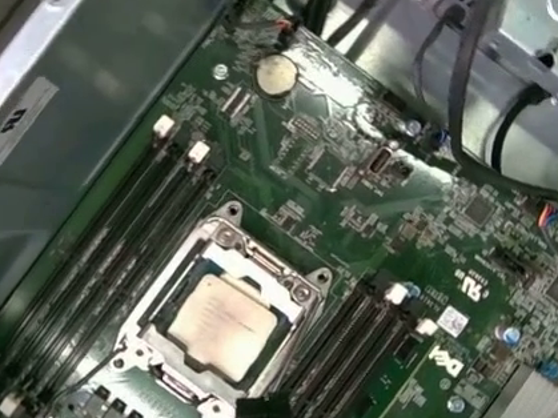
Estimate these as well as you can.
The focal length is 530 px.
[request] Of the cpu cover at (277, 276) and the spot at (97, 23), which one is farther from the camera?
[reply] The cpu cover at (277, 276).
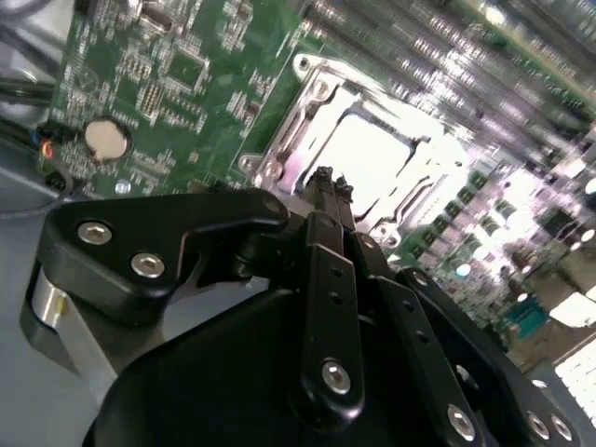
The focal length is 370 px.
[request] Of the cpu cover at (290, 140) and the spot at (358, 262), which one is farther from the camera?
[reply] The cpu cover at (290, 140).
